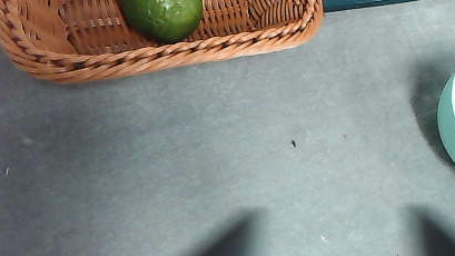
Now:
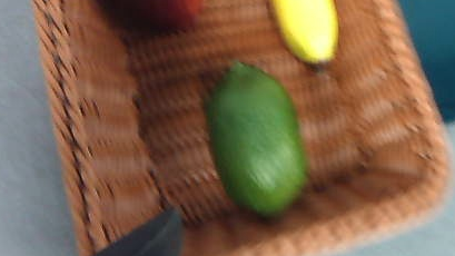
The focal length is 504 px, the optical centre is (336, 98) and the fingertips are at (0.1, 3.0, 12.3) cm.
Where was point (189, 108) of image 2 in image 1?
out of view
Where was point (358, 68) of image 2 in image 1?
out of view
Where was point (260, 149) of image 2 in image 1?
out of view
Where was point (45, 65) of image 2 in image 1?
out of view
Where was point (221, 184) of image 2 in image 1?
[125, 26]
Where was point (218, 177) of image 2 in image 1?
[122, 21]
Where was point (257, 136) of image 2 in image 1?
out of view
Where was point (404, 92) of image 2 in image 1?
out of view
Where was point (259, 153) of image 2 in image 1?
out of view
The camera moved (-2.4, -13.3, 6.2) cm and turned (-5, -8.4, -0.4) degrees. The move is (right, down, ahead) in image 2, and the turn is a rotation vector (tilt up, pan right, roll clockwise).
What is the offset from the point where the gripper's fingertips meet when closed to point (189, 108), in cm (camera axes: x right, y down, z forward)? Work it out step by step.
Match in image 1: out of view, so can't triangulate
Estimated depth ≈ 31.4 cm
Right of the camera = (x - centre x) · depth / focal length = (189 - 336) · 31.4 / 504 = -9.2 cm
Down from the camera = (y - centre y) · depth / focal length = (108 - 98) · 31.4 / 504 = 0.6 cm
Offset = (right, down, depth) - fingertips = (-9.2, 0.6, 31.4) - (0.1, 3.0, 12.3) = (-9.3, -2.4, 19.1) cm
Between the fingers? no
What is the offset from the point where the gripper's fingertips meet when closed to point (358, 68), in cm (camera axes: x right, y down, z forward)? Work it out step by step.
Match in image 1: out of view, so can't triangulate
Estimated depth ≈ 32.4 cm
Right of the camera = (x - centre x) · depth / focal length = (358 - 336) · 32.4 / 504 = 1.4 cm
Down from the camera = (y - centre y) · depth / focal length = (68 - 98) · 32.4 / 504 = -1.9 cm
Offset = (right, down, depth) - fingertips = (1.4, -1.9, 32.4) - (0.1, 3.0, 12.3) = (1.3, -4.9, 20.1) cm
Between the fingers? no
